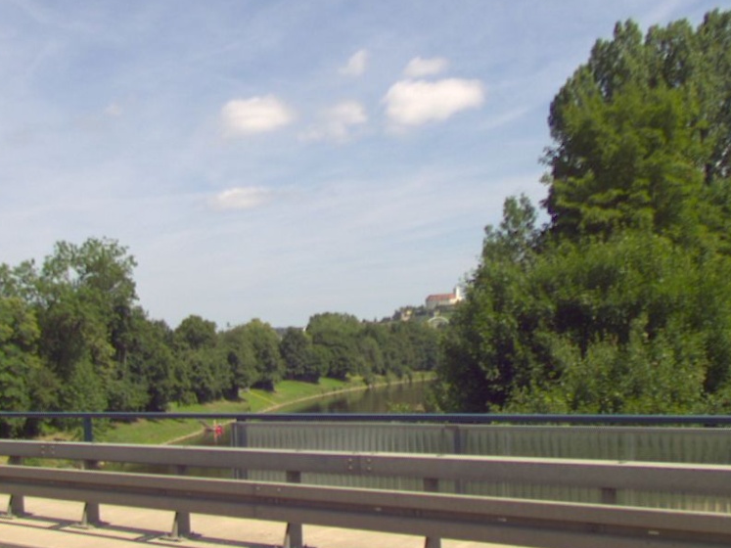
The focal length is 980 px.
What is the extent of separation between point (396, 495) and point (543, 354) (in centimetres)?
2086

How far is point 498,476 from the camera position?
670 centimetres

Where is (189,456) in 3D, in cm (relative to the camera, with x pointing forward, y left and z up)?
(843, 156, -157)

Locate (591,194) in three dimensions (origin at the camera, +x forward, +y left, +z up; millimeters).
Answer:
(42546, -9260, 3094)

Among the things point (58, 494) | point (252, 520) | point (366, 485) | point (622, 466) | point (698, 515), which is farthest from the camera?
point (58, 494)

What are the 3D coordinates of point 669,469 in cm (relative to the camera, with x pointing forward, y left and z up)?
(607, -183, -116)

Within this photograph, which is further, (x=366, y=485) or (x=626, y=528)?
(x=366, y=485)

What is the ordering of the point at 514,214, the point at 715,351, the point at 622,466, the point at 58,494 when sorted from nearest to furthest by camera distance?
the point at 622,466 → the point at 58,494 → the point at 715,351 → the point at 514,214

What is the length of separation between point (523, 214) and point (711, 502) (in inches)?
1516

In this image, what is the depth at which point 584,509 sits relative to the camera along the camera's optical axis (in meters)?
6.09

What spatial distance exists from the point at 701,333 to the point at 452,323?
23.5ft

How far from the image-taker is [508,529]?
20.9 feet

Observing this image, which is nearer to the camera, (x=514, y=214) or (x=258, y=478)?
(x=258, y=478)

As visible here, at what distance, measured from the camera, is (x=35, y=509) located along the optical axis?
10.6m

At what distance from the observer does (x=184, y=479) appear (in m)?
8.60

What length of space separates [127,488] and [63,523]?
1585 mm

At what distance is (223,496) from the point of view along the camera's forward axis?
791 cm

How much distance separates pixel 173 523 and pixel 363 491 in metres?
2.38

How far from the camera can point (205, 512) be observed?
7960mm

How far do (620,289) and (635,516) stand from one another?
21515mm

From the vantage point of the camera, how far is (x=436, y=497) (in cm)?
668

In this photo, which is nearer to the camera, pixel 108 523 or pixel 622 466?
pixel 622 466

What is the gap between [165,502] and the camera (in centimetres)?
826
